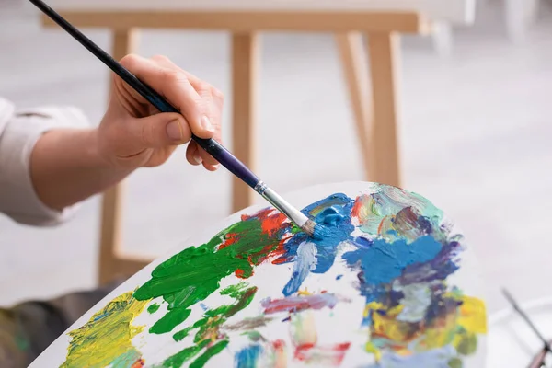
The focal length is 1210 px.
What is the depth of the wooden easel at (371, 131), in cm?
112.8
